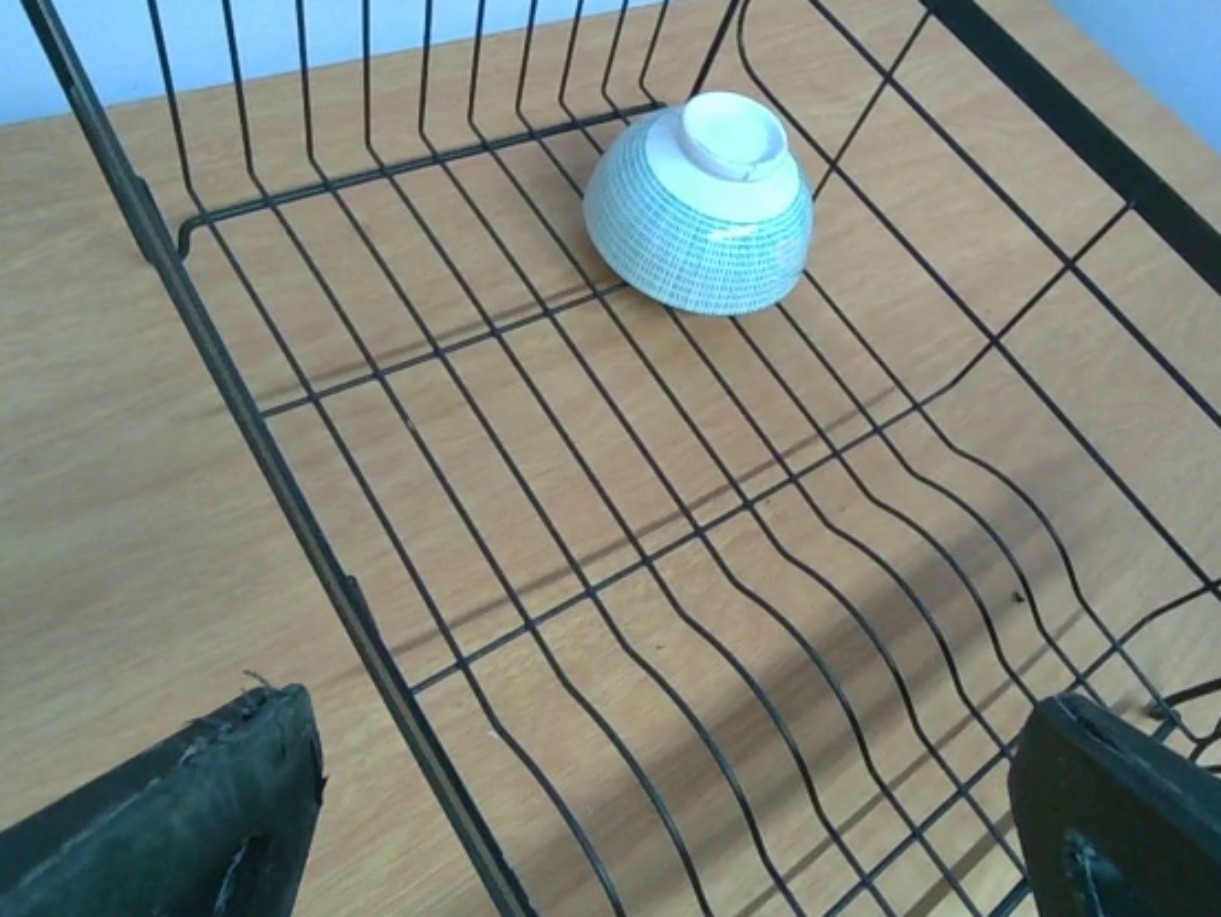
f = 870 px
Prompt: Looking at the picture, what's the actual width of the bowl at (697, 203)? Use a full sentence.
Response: The bowl at (697, 203) measures 9.7 cm across.

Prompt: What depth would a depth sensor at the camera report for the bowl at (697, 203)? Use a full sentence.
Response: The bowl at (697, 203) sits 36.7 cm from the camera.

